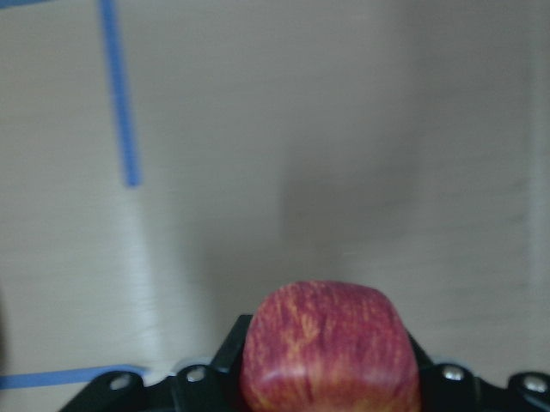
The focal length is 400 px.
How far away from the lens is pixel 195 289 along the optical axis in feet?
0.80

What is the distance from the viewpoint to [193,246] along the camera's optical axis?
0.24m

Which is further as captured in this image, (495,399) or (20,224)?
(20,224)

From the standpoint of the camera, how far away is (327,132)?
8.88 inches

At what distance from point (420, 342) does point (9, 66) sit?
0.29 metres

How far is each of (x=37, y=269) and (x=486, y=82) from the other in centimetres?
28.4

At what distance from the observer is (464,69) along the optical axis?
0.22 meters

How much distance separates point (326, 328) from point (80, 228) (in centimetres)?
18.7

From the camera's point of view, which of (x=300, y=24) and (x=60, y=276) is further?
(x=60, y=276)

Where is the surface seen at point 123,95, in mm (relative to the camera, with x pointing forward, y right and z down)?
(226, -90, -62)

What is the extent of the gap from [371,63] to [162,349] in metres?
0.21

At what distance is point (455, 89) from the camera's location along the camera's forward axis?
21.9 centimetres

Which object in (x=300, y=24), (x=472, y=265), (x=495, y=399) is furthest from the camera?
(x=472, y=265)

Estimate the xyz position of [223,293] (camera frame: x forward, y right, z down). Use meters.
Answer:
(0.244, -0.036, 0.053)

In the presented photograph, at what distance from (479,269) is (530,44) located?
0.13 m

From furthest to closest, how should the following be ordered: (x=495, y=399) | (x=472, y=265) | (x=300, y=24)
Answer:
1. (x=472, y=265)
2. (x=300, y=24)
3. (x=495, y=399)

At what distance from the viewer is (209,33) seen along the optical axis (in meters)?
0.22

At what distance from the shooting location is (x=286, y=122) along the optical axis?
8.87 inches

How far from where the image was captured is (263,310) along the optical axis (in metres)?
0.13

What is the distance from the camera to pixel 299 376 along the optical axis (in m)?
0.10

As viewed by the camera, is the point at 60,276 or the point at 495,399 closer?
the point at 495,399

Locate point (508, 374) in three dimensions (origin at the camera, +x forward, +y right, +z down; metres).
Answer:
(0.246, 0.139, 0.104)
